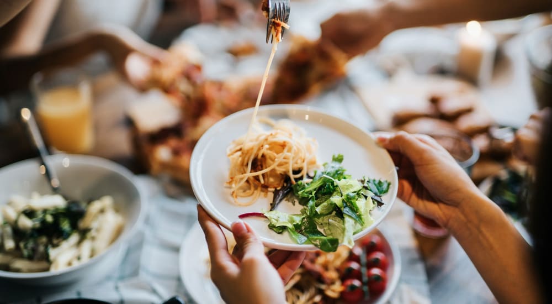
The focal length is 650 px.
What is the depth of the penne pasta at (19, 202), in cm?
84.1
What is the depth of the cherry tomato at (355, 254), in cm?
82.4
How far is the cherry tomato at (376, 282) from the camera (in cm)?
77.7
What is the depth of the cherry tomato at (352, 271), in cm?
80.0
